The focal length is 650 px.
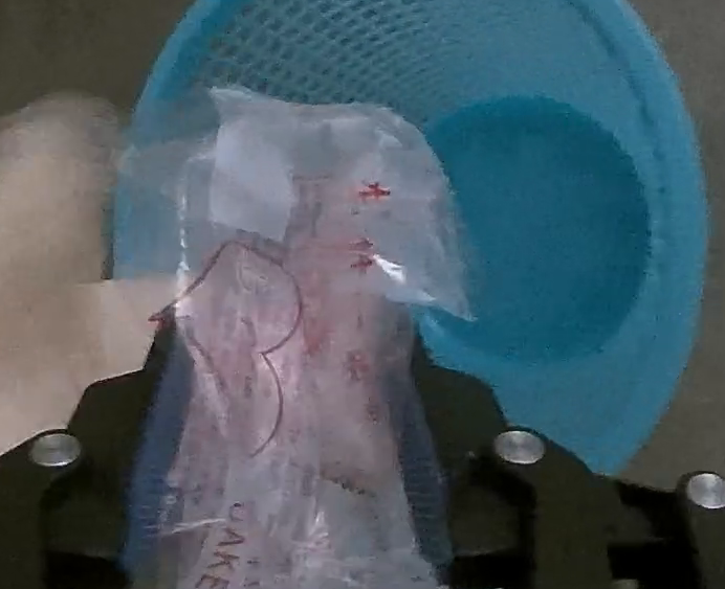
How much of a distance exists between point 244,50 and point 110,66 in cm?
39.3

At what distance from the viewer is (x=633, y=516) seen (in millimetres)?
77

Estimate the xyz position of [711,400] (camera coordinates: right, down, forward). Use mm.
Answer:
(205, 70, 340)

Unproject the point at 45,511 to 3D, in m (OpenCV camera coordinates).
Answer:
(-0.036, 0.028, 0.068)

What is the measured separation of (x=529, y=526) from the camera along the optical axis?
2.87 inches

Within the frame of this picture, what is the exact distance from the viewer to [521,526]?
0.075 m

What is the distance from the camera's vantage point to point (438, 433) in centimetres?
9.2

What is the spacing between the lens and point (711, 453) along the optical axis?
34.1 centimetres

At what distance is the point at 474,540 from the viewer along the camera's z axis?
0.244ft

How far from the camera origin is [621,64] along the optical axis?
0.177 m

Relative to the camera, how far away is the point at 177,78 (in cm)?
28.7

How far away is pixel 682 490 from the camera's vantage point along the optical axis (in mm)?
76

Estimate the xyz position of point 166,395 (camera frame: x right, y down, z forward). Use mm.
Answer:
(-30, 16, 96)
